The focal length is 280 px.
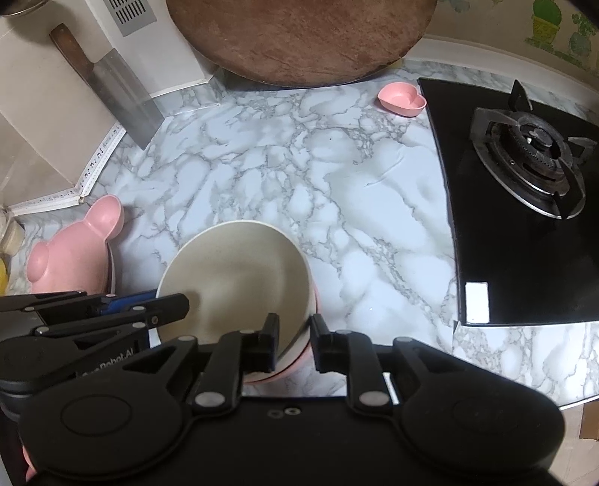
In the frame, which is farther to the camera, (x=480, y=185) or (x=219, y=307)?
(x=480, y=185)

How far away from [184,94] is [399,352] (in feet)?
1.76

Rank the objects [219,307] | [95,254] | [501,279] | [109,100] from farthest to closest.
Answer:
[109,100] → [95,254] → [501,279] → [219,307]

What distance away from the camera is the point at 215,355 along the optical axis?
0.08 meters

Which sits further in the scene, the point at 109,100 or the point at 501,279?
the point at 109,100

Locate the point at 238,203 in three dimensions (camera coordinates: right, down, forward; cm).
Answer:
(-6.8, -6.2, 33.2)

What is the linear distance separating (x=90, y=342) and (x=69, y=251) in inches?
12.84

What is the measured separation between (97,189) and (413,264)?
0.47m

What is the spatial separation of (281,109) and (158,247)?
28.2 centimetres

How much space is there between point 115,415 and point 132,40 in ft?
1.80

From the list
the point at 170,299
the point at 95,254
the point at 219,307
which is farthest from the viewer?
the point at 95,254

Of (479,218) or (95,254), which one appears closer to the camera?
(479,218)

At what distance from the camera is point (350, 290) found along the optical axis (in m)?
0.26

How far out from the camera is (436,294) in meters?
0.24

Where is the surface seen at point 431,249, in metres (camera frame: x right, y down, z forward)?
(0.140, -0.005, 0.259)

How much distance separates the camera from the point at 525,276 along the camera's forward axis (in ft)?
0.70

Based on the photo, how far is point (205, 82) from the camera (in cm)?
40.5

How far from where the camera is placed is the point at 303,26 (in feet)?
1.00

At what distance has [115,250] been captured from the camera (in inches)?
13.71

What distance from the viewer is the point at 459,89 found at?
0.35 meters

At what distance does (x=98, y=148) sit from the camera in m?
0.36

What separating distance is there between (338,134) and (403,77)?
0.21 meters

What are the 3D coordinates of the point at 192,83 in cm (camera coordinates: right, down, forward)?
(-18.4, -31.0, 41.1)
